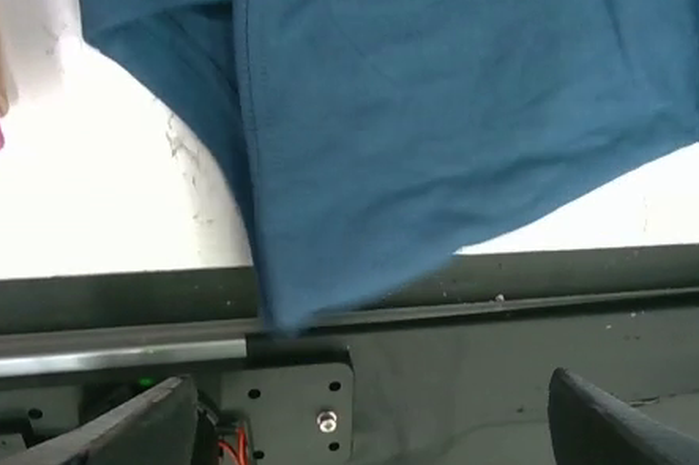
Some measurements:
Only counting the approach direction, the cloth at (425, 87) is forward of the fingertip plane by 15.6 cm.
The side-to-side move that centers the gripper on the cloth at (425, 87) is 2.2 cm to the right.
